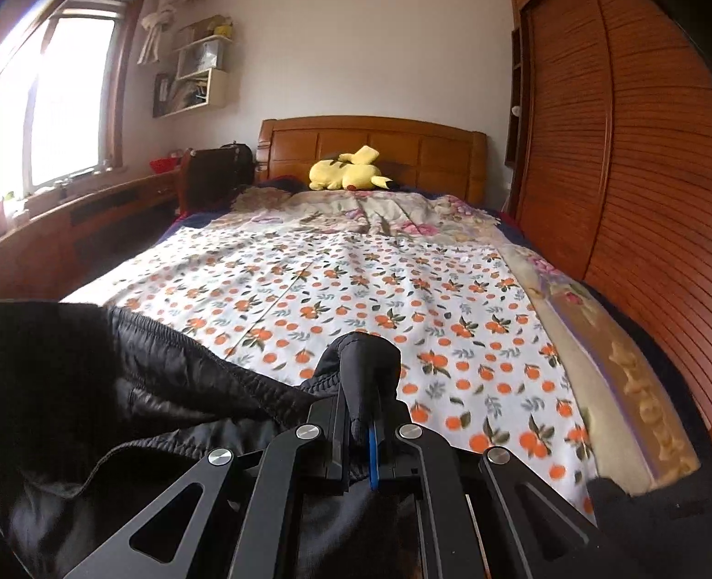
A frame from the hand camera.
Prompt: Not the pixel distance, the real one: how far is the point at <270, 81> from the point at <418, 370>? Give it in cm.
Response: 202.6 centimeters

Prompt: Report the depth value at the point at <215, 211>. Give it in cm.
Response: 117.7 centimeters

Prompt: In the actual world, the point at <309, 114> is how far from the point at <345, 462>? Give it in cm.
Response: 193.2 centimeters

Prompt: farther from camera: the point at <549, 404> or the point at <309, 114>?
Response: the point at <309, 114>

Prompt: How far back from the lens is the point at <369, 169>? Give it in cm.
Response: 142.5 centimeters

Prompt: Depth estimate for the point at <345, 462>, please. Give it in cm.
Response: 7.0 centimeters

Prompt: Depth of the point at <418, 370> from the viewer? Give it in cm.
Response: 37.0 centimeters

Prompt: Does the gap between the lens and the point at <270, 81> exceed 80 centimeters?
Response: yes

